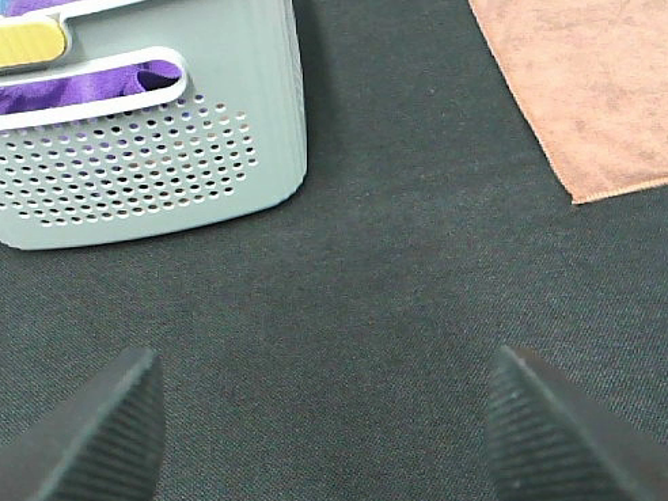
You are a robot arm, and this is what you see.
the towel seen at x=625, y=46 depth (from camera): 0.555 metres
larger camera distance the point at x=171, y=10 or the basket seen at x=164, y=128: The basket seen at x=164, y=128
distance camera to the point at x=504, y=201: 0.464 metres
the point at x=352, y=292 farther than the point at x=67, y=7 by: 0.110 metres
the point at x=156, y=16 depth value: 0.331 metres
